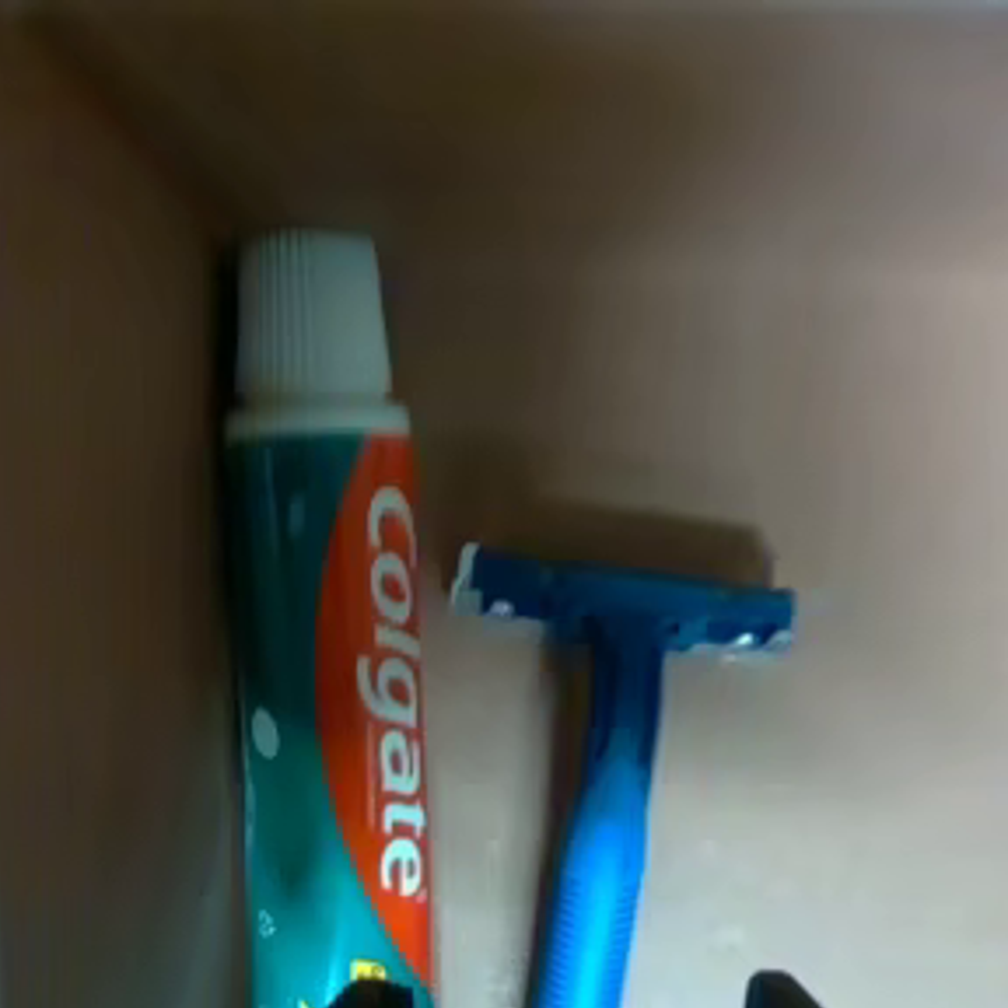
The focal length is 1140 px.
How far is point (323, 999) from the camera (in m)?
0.123
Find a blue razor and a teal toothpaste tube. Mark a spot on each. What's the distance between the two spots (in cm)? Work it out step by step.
Blue razor: pixel (635, 614), depth ~ 14.2 cm
Teal toothpaste tube: pixel (323, 589), depth ~ 12.2 cm
Offset across the image ~ 3.5 cm
Depth offset = 14.2 - 12.2 = 2.0 cm
Total distance = sqrt(offset across the image**2 + depth offset**2) = sqrt(3.5**2 + 2.0**2) = 4.0 cm
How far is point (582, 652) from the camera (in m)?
0.149
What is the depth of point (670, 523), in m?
0.149
